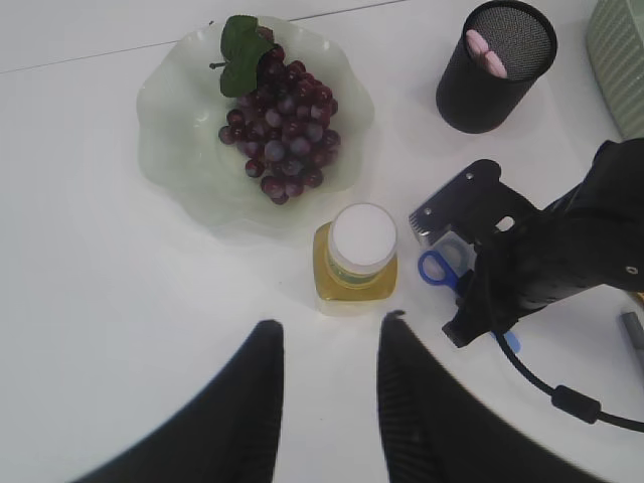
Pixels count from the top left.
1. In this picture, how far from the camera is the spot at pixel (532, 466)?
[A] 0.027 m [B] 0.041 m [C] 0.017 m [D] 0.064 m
D
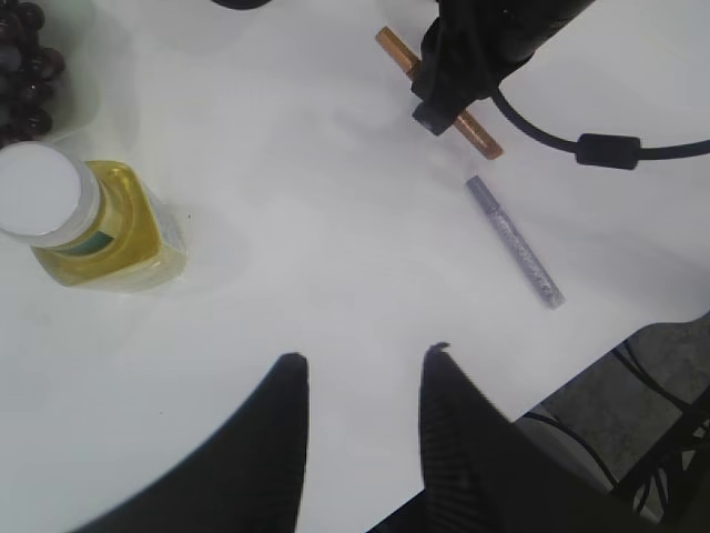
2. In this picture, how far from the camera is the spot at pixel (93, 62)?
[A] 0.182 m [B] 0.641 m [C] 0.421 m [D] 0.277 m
C
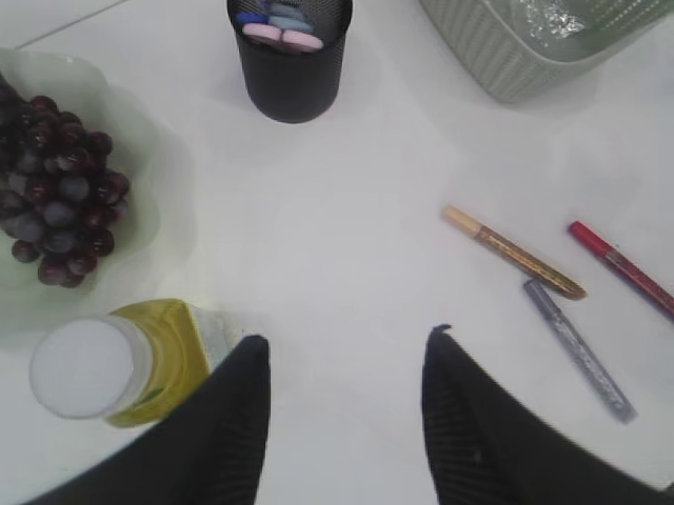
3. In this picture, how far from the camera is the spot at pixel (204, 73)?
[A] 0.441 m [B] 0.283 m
A
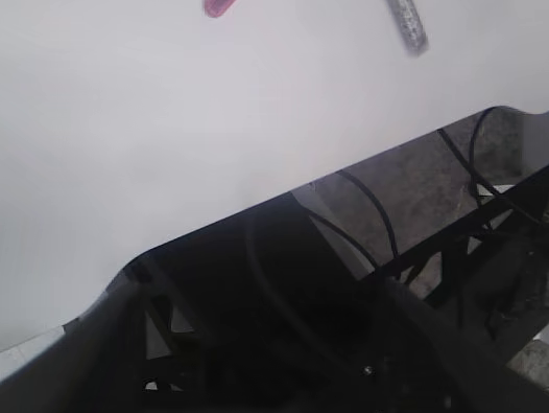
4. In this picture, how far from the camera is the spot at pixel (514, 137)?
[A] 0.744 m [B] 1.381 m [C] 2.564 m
B
